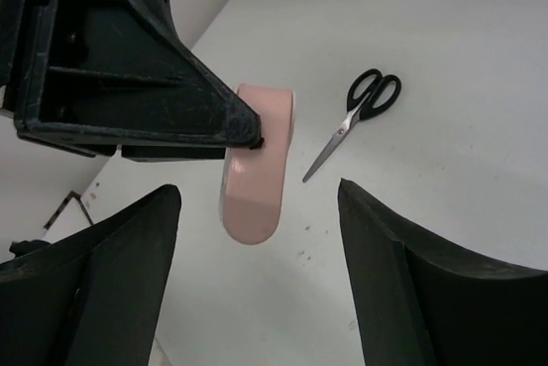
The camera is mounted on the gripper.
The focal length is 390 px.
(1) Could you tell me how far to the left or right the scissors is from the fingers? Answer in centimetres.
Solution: 10.8 centimetres right
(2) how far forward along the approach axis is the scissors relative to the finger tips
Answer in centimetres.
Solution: ~23.0 centimetres
